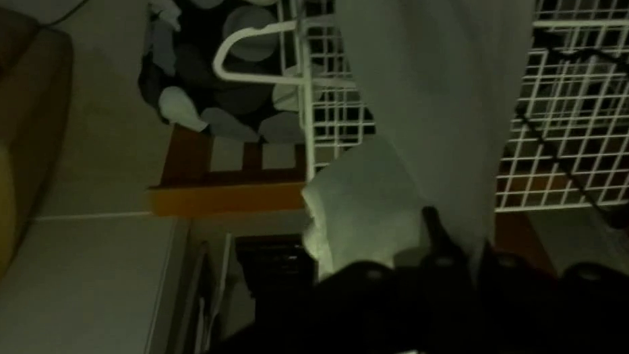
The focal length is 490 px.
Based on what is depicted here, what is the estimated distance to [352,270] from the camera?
121 millimetres

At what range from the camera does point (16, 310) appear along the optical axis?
1.522 meters

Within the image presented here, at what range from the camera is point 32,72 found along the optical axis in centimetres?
140.8

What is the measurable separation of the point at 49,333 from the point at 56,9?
3.114 ft

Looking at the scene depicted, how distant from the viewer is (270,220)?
7.599 ft

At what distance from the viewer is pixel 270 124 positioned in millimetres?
899

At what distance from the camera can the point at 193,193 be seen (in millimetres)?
853

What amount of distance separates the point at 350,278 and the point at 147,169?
1995mm

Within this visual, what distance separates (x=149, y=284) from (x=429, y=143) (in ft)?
5.333

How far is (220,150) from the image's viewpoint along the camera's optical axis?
92.1 cm

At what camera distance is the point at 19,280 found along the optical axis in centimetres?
159.9

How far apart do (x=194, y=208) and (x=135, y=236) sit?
99.7 centimetres

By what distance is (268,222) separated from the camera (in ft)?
7.614

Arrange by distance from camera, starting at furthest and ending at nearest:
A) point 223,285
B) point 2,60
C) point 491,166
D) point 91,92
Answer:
point 223,285, point 91,92, point 2,60, point 491,166

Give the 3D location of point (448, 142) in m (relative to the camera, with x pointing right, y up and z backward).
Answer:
(0.043, 0.011, -0.156)

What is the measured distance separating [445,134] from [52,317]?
1643 millimetres

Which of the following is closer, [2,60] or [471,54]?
[471,54]

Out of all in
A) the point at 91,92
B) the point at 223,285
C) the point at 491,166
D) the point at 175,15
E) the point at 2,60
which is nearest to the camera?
the point at 491,166

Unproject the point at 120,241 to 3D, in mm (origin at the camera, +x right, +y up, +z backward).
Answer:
(-660, -223, -1751)

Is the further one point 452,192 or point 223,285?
point 223,285

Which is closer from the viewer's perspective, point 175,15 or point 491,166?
point 491,166

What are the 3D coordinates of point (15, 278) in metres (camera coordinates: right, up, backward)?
(-0.917, -0.315, -1.602)

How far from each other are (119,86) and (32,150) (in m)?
0.452
